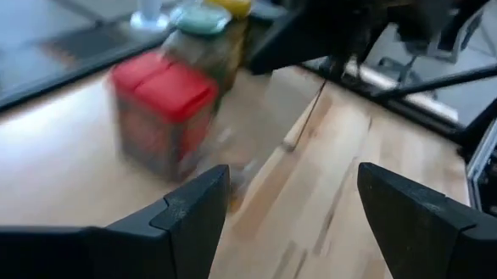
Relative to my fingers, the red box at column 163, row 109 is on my left.
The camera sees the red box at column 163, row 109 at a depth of seven inches.
